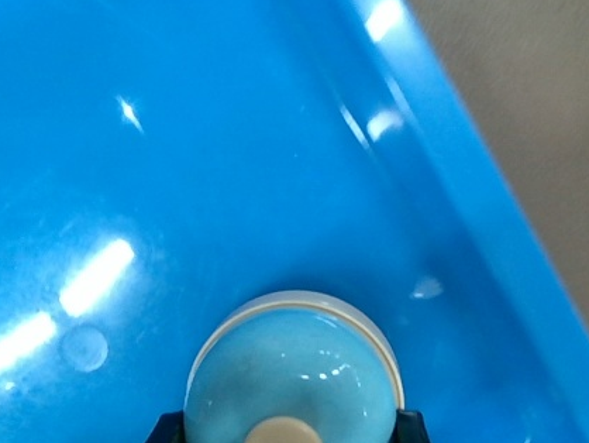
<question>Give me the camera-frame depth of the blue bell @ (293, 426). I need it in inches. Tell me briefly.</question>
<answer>Its depth is about 4.8 in.</answer>
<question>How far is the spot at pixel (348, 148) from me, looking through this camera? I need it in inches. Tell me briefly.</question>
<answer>That's 6.7 in.</answer>
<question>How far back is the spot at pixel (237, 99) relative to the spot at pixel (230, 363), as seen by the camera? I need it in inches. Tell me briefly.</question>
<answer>by 1.4 in</answer>
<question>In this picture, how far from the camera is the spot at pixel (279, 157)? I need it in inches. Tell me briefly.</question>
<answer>The depth is 6.8 in.</answer>
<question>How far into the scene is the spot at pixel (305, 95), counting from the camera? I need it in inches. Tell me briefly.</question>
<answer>Around 6.6 in.</answer>
